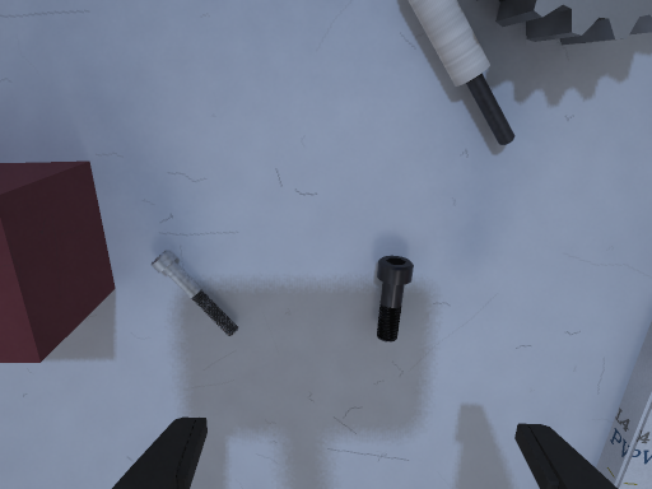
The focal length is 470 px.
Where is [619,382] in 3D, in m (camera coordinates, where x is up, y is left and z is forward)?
(-0.041, -0.087, 0.141)

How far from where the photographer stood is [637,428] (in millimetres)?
136

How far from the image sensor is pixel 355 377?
0.143 meters

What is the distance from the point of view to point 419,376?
0.142 meters

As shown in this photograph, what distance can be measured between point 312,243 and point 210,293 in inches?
1.29

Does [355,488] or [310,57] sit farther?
[355,488]

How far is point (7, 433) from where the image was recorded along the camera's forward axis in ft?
0.503

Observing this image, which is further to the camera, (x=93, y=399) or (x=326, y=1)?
(x=93, y=399)

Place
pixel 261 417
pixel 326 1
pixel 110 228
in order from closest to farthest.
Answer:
pixel 326 1
pixel 110 228
pixel 261 417

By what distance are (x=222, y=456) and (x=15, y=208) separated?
0.332ft

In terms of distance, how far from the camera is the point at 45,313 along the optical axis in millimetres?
102

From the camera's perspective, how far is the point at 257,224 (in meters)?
0.127

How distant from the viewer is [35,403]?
149mm

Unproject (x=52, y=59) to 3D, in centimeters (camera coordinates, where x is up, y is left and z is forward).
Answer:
(4.4, 6.5, 11.3)

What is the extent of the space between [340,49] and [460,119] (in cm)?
3.3

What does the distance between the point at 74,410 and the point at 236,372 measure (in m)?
0.054

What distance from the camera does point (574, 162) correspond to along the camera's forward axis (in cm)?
11.9
